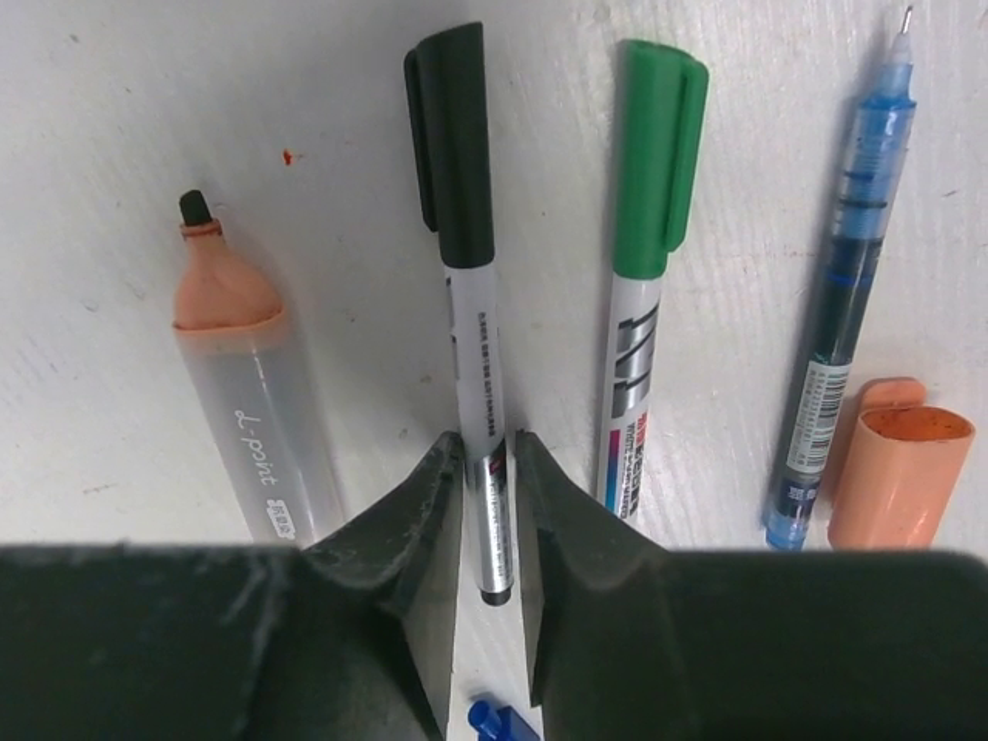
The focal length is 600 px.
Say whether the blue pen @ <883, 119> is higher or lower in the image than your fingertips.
higher
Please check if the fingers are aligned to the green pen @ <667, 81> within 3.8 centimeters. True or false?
false
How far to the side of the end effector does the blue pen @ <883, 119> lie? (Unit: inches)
right by 2.8 inches
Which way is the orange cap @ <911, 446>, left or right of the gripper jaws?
right
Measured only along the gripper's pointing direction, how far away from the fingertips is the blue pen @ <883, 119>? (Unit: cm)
2.2 centimeters
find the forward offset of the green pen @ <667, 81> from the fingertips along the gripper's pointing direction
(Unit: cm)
2.1 centimeters
